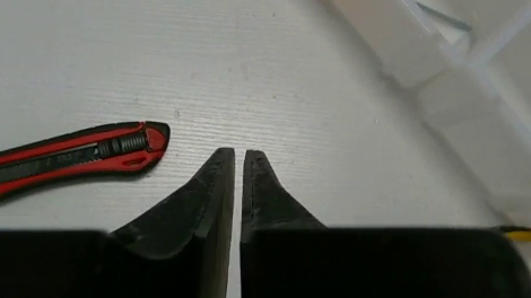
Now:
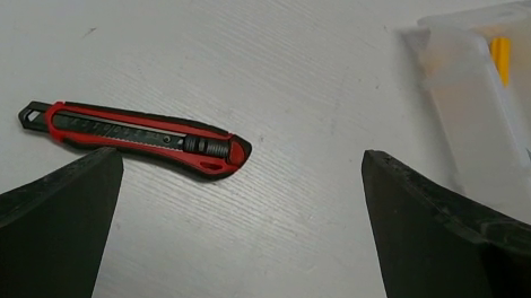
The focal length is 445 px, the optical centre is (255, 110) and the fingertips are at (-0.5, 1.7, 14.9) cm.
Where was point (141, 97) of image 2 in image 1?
[39, 124]
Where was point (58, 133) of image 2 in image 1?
out of view
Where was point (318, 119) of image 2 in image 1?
[226, 70]
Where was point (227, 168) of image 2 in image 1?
[152, 156]
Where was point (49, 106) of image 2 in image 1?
out of view
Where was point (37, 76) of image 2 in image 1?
out of view
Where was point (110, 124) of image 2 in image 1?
[16, 165]
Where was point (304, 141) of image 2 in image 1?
[221, 97]
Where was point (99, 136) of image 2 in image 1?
[11, 181]
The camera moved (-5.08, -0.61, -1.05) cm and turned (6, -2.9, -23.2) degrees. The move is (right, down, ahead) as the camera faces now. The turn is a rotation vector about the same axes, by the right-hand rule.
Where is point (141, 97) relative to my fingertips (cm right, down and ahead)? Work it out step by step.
In image 1: (39, 124)
Lens distortion: small
Corrected for the turn = (39, 124) rotated by (-6, 2.9, 23.2) degrees = (68, 89)
Disparity in x = 68 − 141 = -73 px
Pixels from centre = 68 − 255 = -187 px
Depth = (focal length × move right − pixels from centre × move ahead) / disparity = (445 × (-5.08) − (-187) × (-1.05)) / (-73) = (-2260.6 − 196.35) / (-73) = -2456.95 / (-73) = 33.7 cm
Right of the camera = (x − centre x) × depth / focal length = (141 − 255) × 33.7 / 445 = -8.6 cm
Down from the camera = (y − centre y) × depth / focal length = (97 − 110) × 33.7 / 445 = -1.0 cm
From the fingertips = (right, down, depth) − fingertips = (-8.6, -1.0, 33.7) − (-0.5, 1.7, 14.9) = (-8.1, -2.7, 18.8) cm
Would closing now pinch that exact spot? no
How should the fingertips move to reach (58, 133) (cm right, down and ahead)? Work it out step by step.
In image 1: out of view, so can't triangulate
Depth ≈ 29.6 cm
Right of the camera ≈ -13.3 cm
Down from the camera ≈ 1.6 cm
From the fingertips = (right, down, depth) − fingertips = (-13.3, 1.6, 29.6) − (-0.5, 1.7, 14.9) = (-12.8, -0.1, 14.7) cm
Would closing now pinch that exact spot? no
